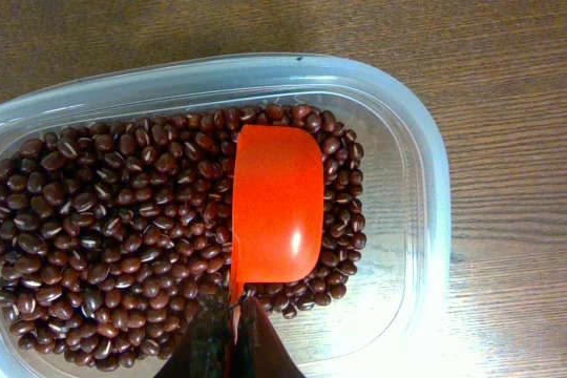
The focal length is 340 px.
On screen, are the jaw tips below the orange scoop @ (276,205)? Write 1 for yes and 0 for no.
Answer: 1.
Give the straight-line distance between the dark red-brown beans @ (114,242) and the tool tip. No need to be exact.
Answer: Distance is 5 cm.
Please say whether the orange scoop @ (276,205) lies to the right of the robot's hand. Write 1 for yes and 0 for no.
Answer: 1
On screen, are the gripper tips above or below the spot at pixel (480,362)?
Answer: The gripper tips appear above the spot at pixel (480,362) in the picture.
